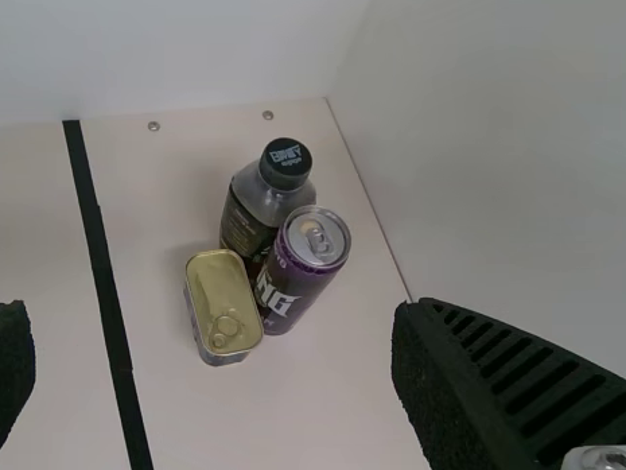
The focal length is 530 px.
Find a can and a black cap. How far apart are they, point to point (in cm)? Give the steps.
Can: at (308, 253), depth ≈ 39.8 cm
Black cap: at (287, 160), depth ≈ 41.1 cm
Gap across the image ≈ 7.4 cm
Depth gap = 41.1 - 39.8 = 1.3 cm
Distance = √(gap across the image² + depth gap²) = √(7.4² + 1.3²) = 7.5 cm
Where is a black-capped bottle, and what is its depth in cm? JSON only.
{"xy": [272, 186], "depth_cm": 42.0}
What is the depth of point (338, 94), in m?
0.645
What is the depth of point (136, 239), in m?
0.541
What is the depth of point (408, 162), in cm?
54.5
